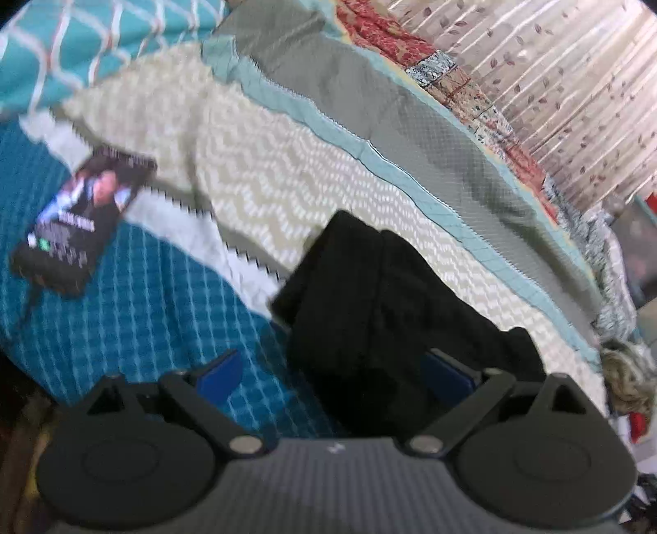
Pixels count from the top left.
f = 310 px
distance camera the teal checked blanket at pixel column 136, row 296
A: 18 centimeters B: 11 centimeters
Answer: A
Which one is less deep in the scene, the leaf-print curtain at pixel column 554, row 82 or the grey quilt at pixel column 369, row 102?
A: the leaf-print curtain B: the grey quilt
Answer: B
i need the depth for point column 350, row 84
A: 54 centimeters B: 105 centimeters
Answer: A
Calculate the distance from the grey quilt at pixel column 369, row 102 to point column 99, row 147.
A: 141 centimeters B: 31 centimeters C: 52 centimeters D: 86 centimeters
Answer: C
What is the depth value of point column 415, row 160?
A: 33 centimeters B: 57 centimeters
Answer: B
